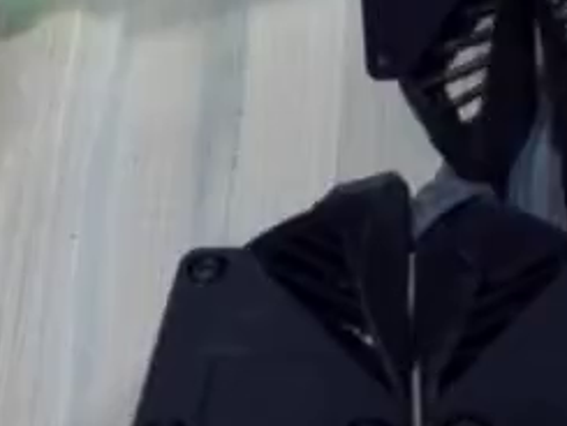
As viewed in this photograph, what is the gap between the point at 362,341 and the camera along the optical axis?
0.13 meters

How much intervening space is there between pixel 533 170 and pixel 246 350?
0.12m

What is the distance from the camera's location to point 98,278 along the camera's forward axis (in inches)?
15.09

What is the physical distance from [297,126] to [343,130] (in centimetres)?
2.1

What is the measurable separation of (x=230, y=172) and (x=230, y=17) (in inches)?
2.82

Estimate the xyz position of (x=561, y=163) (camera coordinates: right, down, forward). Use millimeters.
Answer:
(74, -13, 219)

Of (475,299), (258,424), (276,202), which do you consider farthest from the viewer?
(276,202)

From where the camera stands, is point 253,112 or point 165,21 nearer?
point 253,112

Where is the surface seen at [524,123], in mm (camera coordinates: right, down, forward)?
(65, -24, 224)

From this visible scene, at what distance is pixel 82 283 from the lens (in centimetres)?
38.6

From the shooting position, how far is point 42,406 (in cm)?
38.4

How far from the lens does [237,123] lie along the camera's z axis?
0.37m

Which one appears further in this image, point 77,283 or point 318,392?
point 77,283

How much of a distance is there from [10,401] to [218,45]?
17.7 cm

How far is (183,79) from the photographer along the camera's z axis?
383 millimetres

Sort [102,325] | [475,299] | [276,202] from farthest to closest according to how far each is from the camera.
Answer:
[102,325], [276,202], [475,299]

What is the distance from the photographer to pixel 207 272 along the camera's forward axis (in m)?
0.15

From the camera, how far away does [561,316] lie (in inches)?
5.09

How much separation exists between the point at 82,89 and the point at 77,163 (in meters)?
0.04

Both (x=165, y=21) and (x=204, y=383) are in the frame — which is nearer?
(x=204, y=383)

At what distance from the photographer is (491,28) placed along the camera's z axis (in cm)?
21.3

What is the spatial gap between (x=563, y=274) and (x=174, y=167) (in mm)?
258

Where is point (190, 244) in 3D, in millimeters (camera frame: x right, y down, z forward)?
(-37, 12, 365)
